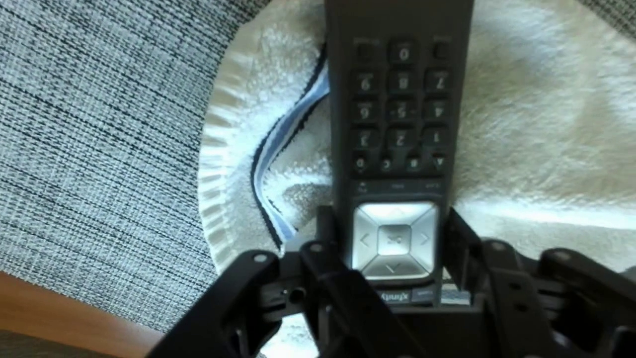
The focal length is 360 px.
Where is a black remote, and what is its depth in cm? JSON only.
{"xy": [396, 39], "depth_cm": 12.1}
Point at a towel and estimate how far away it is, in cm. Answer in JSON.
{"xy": [544, 183], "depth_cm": 15.2}
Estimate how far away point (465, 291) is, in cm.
13.9
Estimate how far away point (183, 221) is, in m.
0.187
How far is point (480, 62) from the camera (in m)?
0.146
